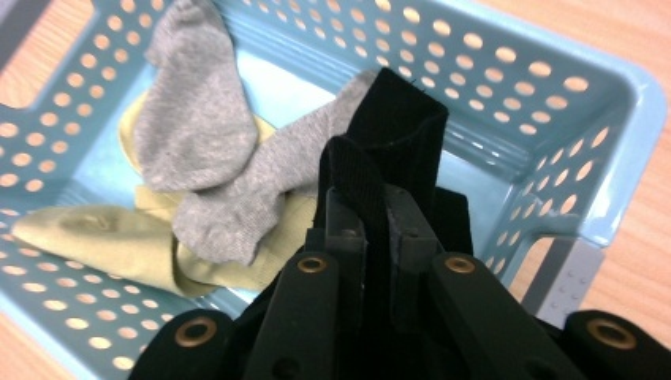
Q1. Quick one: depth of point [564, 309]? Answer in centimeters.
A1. 11.3

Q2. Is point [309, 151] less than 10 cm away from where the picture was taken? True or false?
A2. false

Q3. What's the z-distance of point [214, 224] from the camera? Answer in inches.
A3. 7.2

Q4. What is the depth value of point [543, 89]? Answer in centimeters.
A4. 15.1

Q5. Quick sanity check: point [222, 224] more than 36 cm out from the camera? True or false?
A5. false

